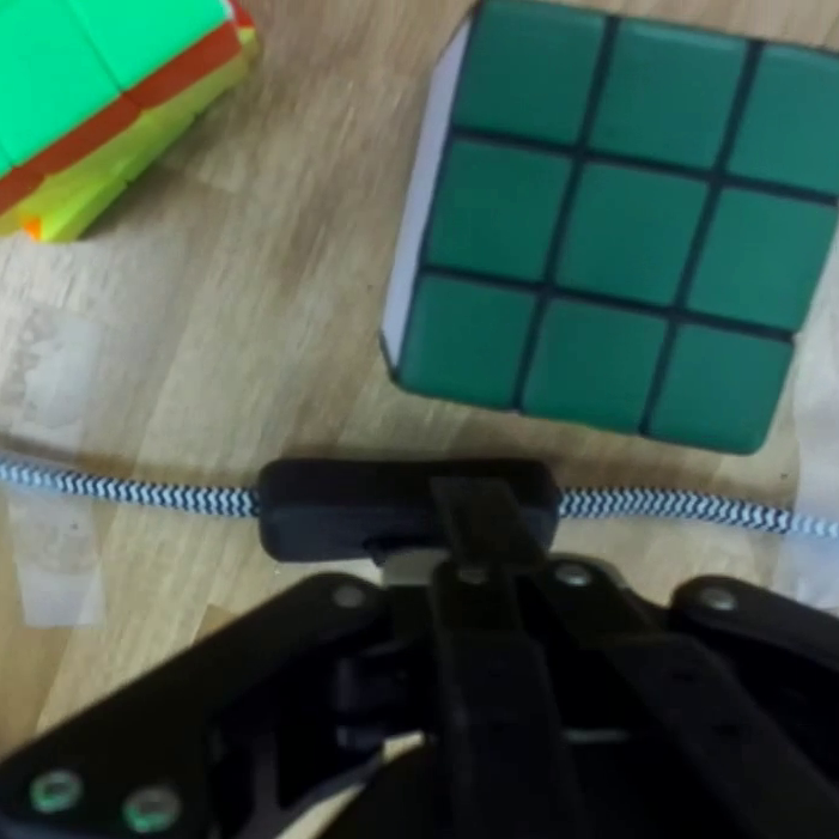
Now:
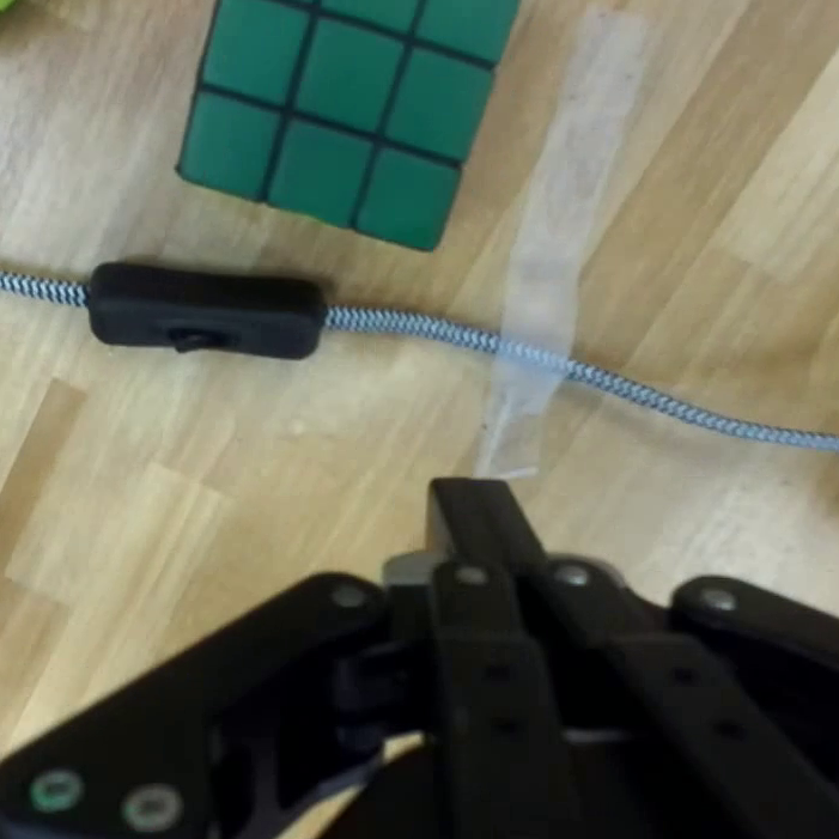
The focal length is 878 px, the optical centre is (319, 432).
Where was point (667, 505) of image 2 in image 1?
out of view
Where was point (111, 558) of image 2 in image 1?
hidden
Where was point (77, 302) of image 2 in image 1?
[241, 512]
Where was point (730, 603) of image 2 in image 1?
on the gripper
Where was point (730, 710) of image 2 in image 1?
on the gripper
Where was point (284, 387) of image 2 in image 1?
hidden
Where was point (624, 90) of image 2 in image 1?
out of view
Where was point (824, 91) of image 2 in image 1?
out of view
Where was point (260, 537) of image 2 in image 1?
hidden
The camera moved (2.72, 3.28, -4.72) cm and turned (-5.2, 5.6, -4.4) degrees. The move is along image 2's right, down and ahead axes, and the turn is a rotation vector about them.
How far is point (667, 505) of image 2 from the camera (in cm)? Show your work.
Match in image 1: out of view, so can't triangulate
Depth ≈ 26.1 cm
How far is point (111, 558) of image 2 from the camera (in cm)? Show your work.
Match in image 1: hidden, so can't triangulate
Depth ≈ 25.9 cm
